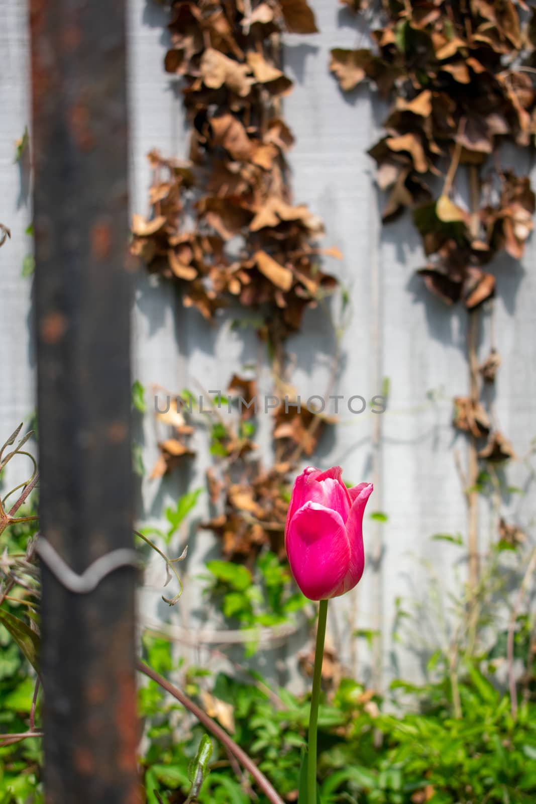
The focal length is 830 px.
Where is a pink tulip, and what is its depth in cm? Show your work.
Pixel: (326, 532)
Opposite edges: (325, 598), (328, 470)
Apparent span = √((328 - 325)² + (598 - 470)²) = 128 px
True span ≈ 6.3 cm
Depth = focal length × true span / apparent span = 830 × 6.3 / 128 = 40.9 cm
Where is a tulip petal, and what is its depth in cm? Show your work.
Pixel: (357, 534)
Opposite edges: (351, 589), (361, 483)
Apparent span = √((361 - 351)² + (589 - 483)²) = 106 px
True span ≈ 5.3 cm
Depth = focal length × true span / apparent span = 830 × 5.3 / 106 = 41.5 cm
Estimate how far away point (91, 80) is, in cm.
30.2
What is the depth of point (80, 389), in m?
0.306
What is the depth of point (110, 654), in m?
0.309
